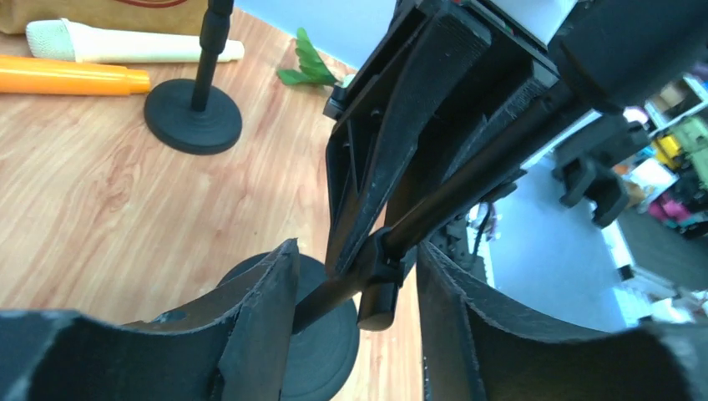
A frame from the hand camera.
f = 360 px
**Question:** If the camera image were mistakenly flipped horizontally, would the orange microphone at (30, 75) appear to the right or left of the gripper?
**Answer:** right

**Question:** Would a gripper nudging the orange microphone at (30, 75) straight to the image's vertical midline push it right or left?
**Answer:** right

